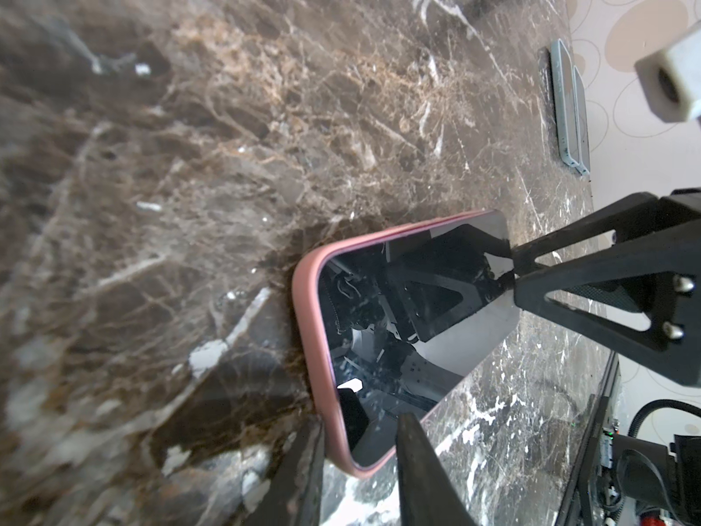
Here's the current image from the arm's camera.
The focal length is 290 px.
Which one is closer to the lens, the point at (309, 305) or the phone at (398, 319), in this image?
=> the point at (309, 305)
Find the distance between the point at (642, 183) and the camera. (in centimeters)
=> around 52.0cm
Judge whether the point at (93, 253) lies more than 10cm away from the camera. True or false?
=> false
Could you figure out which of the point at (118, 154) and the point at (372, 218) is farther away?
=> the point at (372, 218)
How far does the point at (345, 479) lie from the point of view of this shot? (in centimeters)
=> around 10.6cm
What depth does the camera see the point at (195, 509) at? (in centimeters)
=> around 7.5cm
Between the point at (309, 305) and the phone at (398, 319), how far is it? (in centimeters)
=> around 4.1cm
